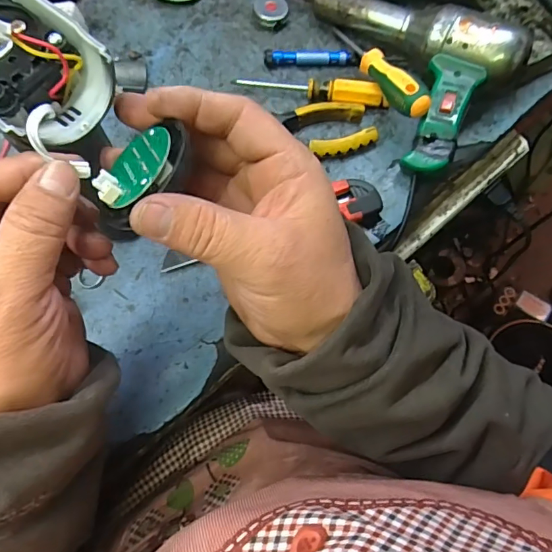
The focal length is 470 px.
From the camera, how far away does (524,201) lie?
1.273 m

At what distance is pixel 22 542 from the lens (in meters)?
0.208

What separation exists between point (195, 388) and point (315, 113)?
263 mm

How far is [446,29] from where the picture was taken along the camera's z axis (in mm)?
401

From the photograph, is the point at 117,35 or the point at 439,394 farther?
the point at 117,35

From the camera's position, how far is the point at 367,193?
390 millimetres

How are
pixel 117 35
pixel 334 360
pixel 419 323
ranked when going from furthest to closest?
pixel 117 35
pixel 419 323
pixel 334 360

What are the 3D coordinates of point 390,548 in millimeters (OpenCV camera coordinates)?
(42, 101, 172)

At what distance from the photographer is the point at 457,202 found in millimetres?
439

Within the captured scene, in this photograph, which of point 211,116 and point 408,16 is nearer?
point 211,116

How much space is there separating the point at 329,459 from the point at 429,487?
0.109 meters

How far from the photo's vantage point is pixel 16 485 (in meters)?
0.195

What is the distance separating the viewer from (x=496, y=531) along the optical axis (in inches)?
8.18

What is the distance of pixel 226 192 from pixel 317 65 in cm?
26.1

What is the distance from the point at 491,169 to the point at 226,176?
0.303 metres

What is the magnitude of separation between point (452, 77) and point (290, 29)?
0.176m

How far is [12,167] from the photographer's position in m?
0.207

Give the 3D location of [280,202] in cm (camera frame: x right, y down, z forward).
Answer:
(0.2, -3.6, 22.6)

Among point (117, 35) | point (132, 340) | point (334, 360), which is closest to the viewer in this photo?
point (334, 360)

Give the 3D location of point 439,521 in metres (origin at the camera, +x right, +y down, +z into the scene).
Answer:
(0.073, 0.110, 0.210)

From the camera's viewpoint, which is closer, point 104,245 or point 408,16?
point 104,245

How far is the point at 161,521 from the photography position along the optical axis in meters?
0.322

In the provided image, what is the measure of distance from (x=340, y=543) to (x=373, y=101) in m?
0.369
